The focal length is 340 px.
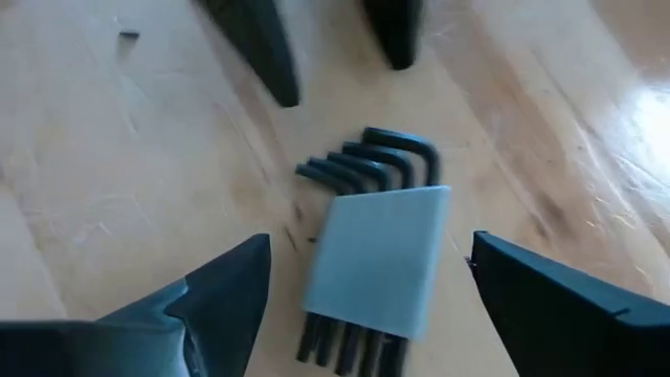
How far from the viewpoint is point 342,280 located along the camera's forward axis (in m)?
0.12

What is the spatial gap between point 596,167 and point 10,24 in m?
0.25

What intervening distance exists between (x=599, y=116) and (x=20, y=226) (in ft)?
0.80

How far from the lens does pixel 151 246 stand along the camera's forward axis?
0.414 ft

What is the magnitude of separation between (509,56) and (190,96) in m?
0.14

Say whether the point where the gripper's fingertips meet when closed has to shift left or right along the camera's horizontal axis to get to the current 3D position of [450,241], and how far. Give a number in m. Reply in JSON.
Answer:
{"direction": "right", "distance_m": 0.034}

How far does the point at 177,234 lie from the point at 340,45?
0.10 metres

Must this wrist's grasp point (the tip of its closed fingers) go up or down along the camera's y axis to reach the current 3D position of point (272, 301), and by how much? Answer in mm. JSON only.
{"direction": "down", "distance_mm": 23}

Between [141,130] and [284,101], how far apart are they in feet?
0.21

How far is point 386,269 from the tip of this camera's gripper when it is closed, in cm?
1.4

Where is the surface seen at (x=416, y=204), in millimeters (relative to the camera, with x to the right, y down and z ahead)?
(27, 5, 123)

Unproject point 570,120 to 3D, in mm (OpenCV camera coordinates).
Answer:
(105, -32, 154)

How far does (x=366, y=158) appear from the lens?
0.457 ft

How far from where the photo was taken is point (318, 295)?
121 mm

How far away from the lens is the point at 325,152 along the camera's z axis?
0.14 metres

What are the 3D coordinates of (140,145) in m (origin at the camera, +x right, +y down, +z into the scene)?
(-0.079, -0.018, 0.132)

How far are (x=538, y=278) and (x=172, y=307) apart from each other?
7.5cm

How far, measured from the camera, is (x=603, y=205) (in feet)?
0.49

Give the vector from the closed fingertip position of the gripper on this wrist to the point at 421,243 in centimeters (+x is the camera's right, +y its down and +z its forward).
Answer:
(1.7, 0.0, 0.9)

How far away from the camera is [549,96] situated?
155mm

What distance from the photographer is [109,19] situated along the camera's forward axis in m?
0.14

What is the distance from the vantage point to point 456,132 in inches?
5.80
